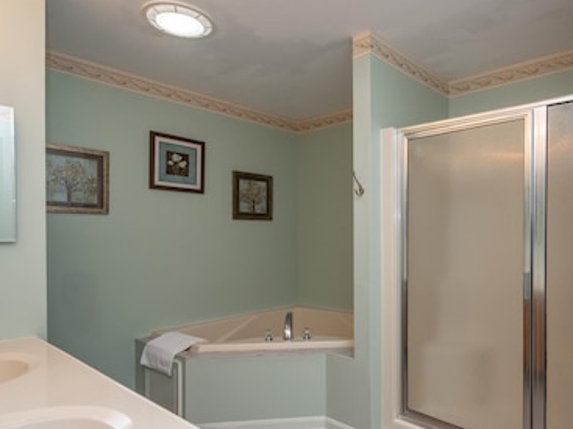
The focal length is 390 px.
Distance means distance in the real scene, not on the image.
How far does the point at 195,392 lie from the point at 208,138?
190 cm

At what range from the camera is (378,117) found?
222 cm

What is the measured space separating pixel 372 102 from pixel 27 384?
1.92 m

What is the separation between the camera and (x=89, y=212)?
8.97 ft

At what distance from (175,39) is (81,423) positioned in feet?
6.70

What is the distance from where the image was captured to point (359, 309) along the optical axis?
219 cm

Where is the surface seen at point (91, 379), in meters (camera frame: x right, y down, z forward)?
(-0.53, 0.47, 1.15)

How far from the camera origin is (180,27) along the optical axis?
2.17 metres

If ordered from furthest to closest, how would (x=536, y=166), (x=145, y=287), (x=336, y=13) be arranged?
(x=145, y=287) > (x=336, y=13) > (x=536, y=166)

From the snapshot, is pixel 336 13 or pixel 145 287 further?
pixel 145 287

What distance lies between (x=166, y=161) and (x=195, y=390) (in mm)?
1626

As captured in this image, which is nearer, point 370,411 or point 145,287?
point 370,411

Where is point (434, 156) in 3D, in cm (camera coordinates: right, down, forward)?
(82, -31, 204)

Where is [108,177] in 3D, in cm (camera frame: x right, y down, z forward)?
(-114, -24, 280)

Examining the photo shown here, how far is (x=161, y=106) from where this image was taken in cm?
305

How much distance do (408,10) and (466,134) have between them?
26.6 inches

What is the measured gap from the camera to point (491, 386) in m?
1.75

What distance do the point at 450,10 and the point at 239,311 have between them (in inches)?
105

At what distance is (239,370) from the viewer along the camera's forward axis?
2.35 m

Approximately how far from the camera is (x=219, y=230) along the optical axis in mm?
3326

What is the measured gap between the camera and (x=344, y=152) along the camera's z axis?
11.4 feet

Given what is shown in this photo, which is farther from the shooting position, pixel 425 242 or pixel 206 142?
pixel 206 142

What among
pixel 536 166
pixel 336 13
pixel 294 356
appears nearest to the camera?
pixel 536 166
